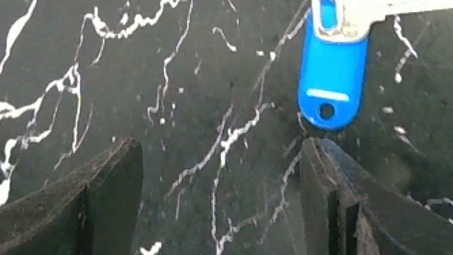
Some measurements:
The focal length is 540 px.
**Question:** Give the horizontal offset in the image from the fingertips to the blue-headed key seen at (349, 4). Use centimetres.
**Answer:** Right by 4.3cm

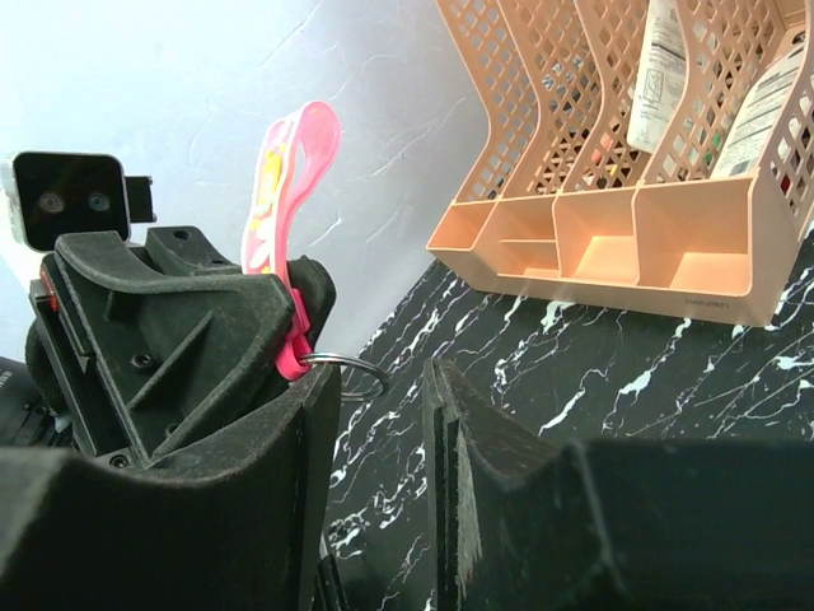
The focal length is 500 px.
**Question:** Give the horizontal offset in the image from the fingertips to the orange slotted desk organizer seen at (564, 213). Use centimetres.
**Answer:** Right by 15.4cm

